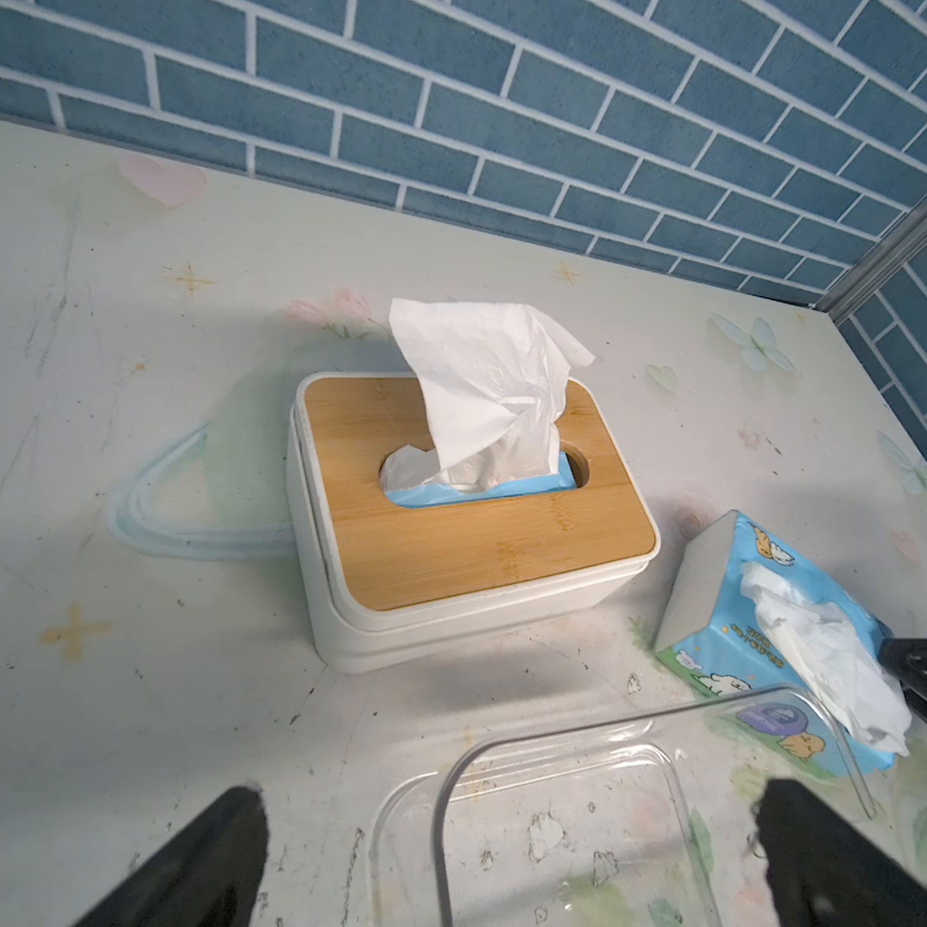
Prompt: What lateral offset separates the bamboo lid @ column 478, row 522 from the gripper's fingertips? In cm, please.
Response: Left: 1.6 cm

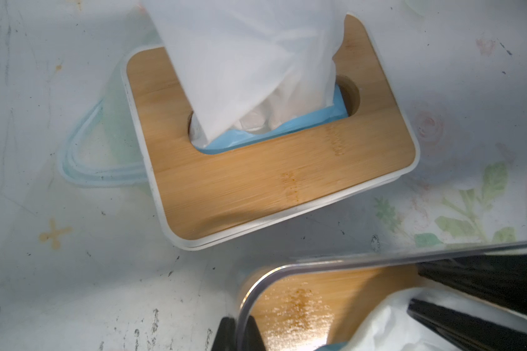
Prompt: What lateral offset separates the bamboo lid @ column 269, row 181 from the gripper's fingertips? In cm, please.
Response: Right: 1.8 cm

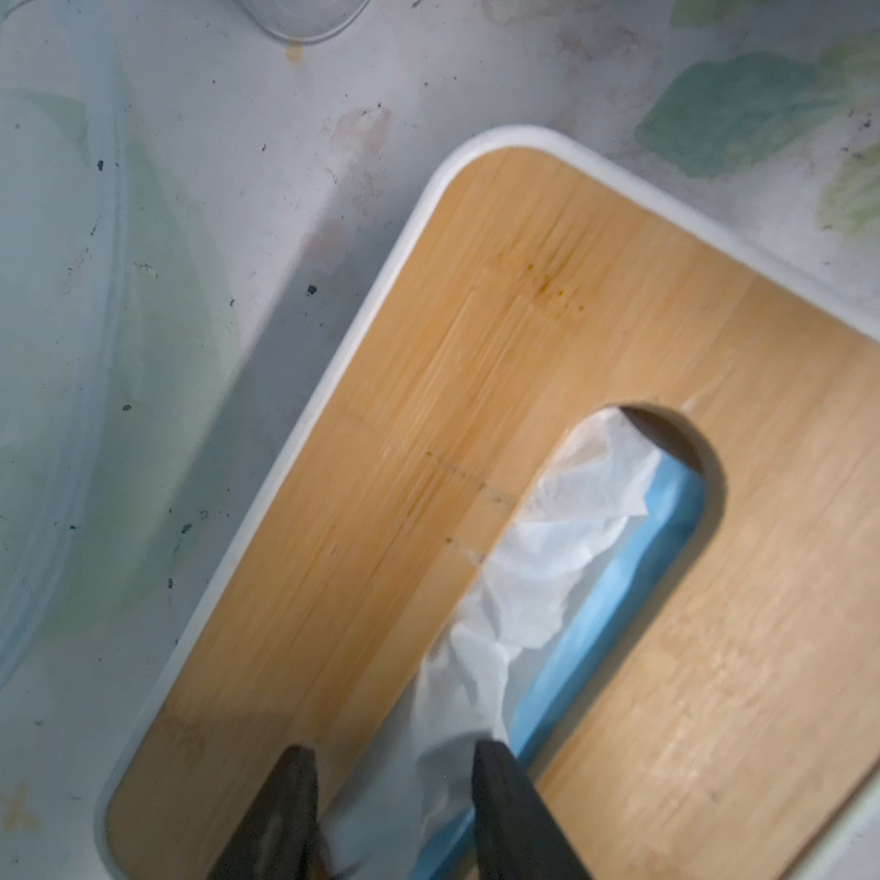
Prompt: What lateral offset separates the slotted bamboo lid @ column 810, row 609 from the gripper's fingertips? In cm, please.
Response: Right: 7.3 cm

